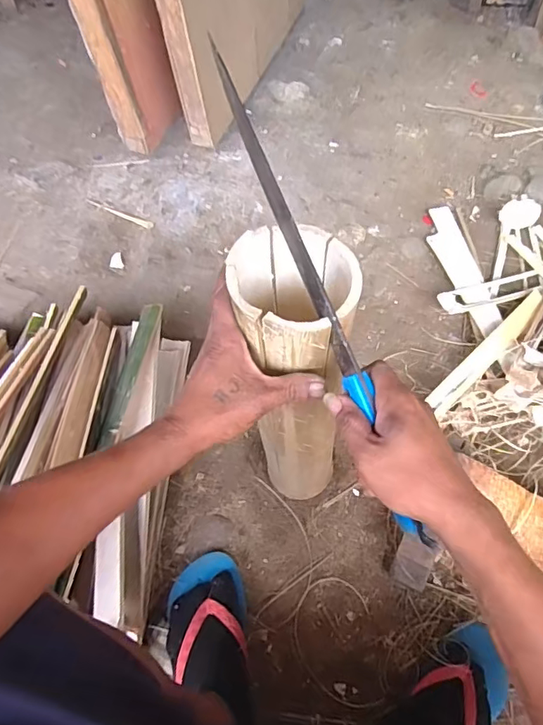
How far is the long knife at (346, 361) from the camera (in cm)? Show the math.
Edge pixels: (210, 38), (411, 533)
Physical span across the view ≈ 40.0 cm
Span in the image = √((411 − 210)² + (533 − 38)²) = 534 px
Focal length ≈ 500 px
Depth = focal length × physical span ÷ span in the image = 500 × 40.0 ÷ 534 = 37.5 cm
